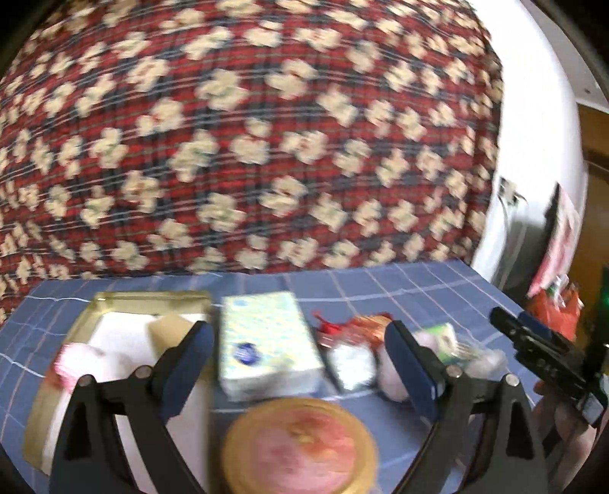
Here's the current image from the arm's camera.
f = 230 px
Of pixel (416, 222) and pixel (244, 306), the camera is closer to pixel (244, 306).
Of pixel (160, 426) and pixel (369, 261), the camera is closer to pixel (160, 426).
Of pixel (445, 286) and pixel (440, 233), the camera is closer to pixel (445, 286).
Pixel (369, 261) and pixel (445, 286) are 192 millimeters apart.
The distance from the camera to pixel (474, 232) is 533 millimeters.
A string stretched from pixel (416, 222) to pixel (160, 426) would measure 578 millimeters.
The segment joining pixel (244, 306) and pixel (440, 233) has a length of 537 millimeters.
